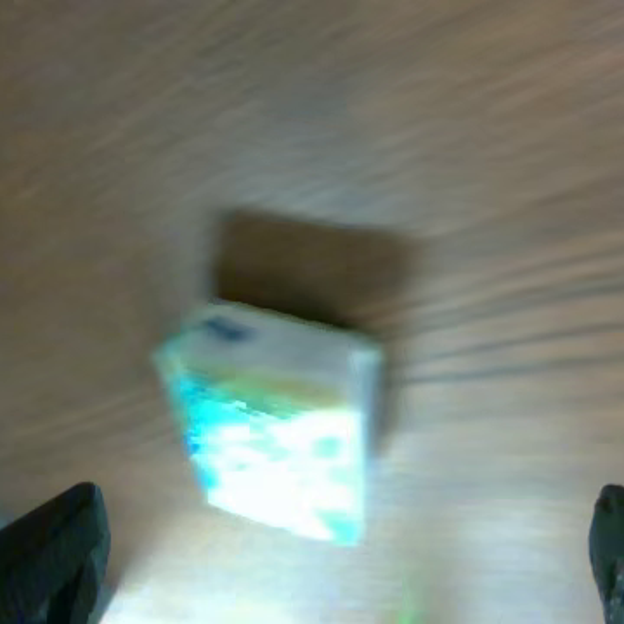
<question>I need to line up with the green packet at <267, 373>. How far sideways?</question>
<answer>left: 0.018 metres</answer>
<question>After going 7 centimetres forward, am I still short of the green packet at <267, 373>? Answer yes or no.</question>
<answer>no</answer>
